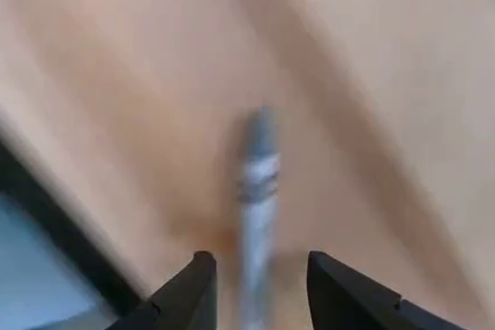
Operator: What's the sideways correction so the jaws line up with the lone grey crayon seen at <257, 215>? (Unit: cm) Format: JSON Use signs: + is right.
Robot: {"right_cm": -0.3}
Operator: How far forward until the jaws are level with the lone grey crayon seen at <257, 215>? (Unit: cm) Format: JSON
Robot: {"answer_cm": 0.5}
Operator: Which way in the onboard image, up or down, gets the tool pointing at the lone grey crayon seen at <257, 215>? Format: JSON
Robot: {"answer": "up"}
